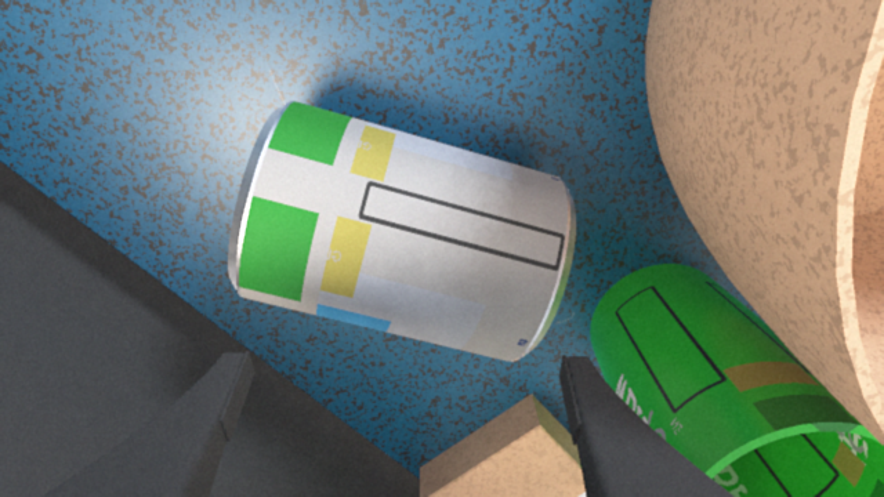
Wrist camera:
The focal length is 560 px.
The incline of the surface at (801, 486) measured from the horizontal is 89°.
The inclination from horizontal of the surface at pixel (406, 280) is 0°.
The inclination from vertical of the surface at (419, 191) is 45°.
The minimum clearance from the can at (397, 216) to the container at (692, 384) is 1.7in.
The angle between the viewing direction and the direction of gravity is 23°.
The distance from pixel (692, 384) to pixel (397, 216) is 4.5in.
